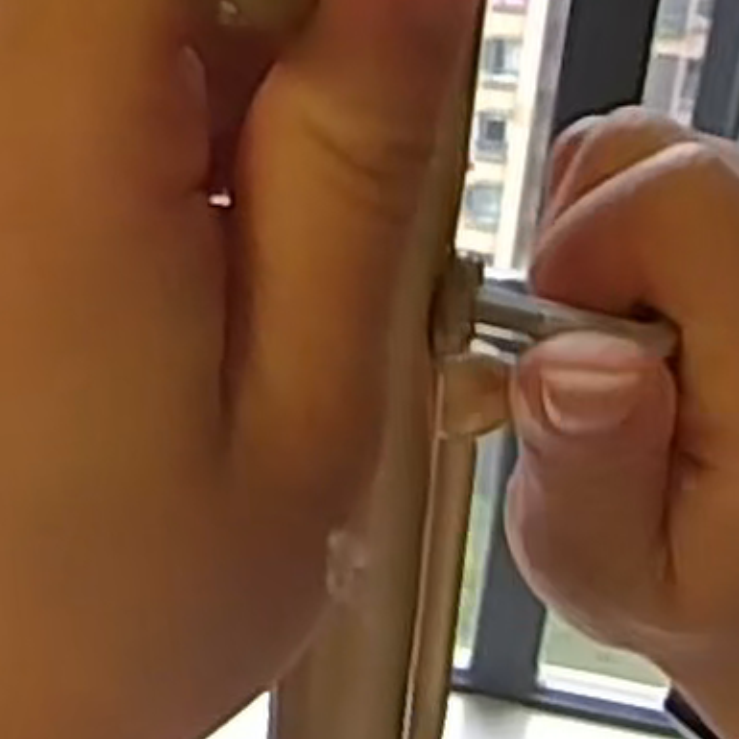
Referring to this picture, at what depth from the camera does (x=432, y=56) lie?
0.448 feet

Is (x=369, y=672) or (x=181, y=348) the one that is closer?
(x=181, y=348)

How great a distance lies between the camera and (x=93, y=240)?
0.124 metres

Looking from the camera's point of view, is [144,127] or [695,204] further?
[695,204]

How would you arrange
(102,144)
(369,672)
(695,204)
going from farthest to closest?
1. (369,672)
2. (695,204)
3. (102,144)

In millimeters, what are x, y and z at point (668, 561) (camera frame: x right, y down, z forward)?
(41, 27, 198)

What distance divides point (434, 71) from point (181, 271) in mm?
31

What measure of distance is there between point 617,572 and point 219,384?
0.085m

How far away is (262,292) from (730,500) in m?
0.080

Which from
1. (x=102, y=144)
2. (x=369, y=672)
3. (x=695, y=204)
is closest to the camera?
(x=102, y=144)

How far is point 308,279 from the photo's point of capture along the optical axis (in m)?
0.137

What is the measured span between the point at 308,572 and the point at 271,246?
0.105 feet

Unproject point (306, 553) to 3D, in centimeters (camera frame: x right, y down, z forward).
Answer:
(-0.6, 1.8, 13.9)

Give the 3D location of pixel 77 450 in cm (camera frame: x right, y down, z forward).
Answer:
(-2.7, 0.7, 13.0)

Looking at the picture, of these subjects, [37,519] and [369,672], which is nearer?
[37,519]

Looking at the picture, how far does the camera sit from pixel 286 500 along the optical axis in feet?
0.446

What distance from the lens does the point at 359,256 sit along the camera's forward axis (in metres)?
0.138

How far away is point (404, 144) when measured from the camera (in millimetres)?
137

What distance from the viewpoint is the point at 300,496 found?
0.137m

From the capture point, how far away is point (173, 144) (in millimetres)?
130

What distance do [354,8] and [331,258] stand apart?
0.88 inches

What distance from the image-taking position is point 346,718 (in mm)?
204
